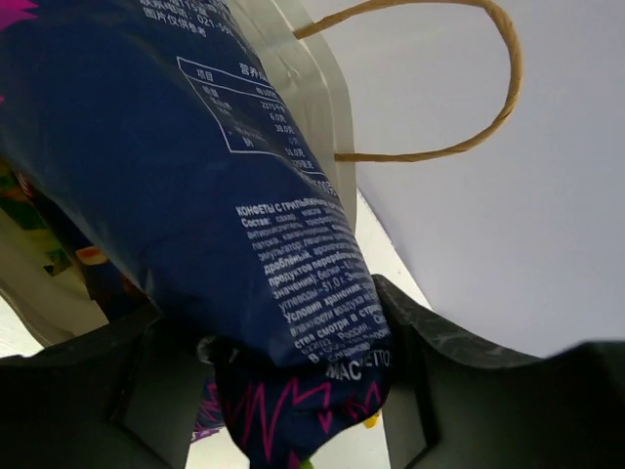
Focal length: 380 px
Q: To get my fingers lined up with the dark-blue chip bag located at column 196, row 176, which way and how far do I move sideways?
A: left: 2.0 cm
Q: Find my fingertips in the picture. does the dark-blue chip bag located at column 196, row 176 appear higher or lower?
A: higher
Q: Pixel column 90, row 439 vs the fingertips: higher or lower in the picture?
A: lower
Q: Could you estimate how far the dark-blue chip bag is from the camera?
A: 8.9 cm
